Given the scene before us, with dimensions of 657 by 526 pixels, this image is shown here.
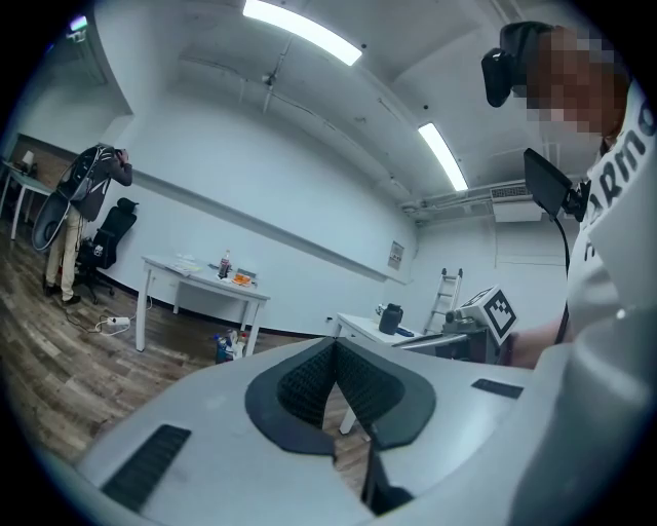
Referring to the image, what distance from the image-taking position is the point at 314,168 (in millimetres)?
2153

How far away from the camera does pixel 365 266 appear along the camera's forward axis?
2.812m

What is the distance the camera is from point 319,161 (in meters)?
2.183

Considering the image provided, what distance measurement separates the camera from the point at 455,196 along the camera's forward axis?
234.0 centimetres

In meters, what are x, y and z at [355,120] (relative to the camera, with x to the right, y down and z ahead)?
(0.342, -2.099, 1.813)

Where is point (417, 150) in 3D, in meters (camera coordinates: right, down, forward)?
(1.341, -1.778, 1.968)

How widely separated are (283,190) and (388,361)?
2258 mm

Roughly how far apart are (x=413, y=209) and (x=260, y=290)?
329.6 centimetres

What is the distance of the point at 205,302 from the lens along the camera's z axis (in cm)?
161.5

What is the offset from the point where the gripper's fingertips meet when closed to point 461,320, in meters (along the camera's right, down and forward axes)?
(0.188, 0.034, 0.079)

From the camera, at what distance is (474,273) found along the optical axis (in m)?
2.294

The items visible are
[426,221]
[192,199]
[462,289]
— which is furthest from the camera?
[426,221]

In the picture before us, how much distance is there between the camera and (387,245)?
9.996 feet

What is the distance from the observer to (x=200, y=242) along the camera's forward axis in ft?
5.108

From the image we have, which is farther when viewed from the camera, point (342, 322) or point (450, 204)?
point (450, 204)

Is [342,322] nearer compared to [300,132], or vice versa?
[342,322]

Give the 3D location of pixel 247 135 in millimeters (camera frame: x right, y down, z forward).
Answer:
(-1153, -1741, 1611)

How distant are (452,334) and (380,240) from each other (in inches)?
113.89

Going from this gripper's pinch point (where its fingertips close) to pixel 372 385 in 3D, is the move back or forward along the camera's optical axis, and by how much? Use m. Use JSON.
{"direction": "back", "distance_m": 0.043}

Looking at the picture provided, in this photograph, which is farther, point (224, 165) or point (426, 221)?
point (426, 221)

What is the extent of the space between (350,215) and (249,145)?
6.034 feet

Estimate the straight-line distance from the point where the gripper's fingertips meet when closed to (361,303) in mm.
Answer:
2944

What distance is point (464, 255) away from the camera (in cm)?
255.5

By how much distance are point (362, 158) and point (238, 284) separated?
260.2 cm

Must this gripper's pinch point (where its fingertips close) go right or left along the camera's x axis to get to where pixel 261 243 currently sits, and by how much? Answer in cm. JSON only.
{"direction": "left", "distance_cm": 95.8}

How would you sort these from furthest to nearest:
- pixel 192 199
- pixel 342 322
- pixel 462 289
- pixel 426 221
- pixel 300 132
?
pixel 426 221
pixel 462 289
pixel 300 132
pixel 192 199
pixel 342 322

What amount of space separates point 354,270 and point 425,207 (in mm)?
1959
